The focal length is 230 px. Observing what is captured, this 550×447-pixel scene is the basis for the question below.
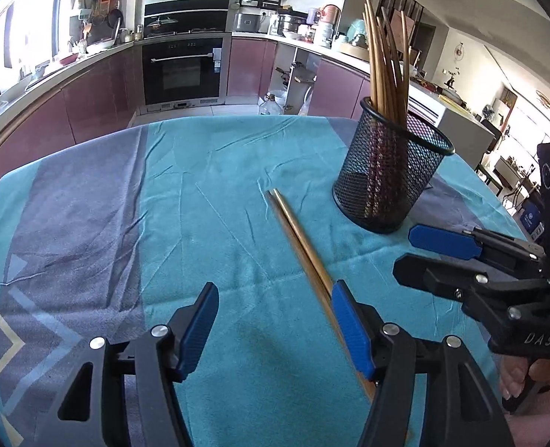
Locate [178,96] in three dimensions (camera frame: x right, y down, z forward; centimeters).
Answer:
(-92.0, -121.7, 181.0)

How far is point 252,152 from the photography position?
0.238 metres

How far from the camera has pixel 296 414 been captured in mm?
90

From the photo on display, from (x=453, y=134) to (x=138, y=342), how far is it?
0.908m

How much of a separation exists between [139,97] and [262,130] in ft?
6.989

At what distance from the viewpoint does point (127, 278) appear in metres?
0.126

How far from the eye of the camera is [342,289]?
0.105 m

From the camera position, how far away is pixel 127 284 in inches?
4.83

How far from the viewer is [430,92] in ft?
2.221

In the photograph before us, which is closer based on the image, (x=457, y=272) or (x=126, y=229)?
(x=457, y=272)

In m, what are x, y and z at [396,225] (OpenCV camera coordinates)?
(0.111, 0.001, 0.190)

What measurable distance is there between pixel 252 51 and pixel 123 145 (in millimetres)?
2105

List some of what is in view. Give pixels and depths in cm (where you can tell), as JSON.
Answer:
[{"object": "mesh holder", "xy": [390, 172]}, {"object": "teal tablecloth", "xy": [206, 194], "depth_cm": 18.6}]

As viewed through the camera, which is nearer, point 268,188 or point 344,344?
point 344,344

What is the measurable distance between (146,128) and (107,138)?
0.053m

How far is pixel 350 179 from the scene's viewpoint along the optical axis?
0.187m

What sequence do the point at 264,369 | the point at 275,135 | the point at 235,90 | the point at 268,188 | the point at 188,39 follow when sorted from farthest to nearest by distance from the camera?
the point at 235,90 → the point at 188,39 → the point at 275,135 → the point at 268,188 → the point at 264,369

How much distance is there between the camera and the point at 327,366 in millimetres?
111
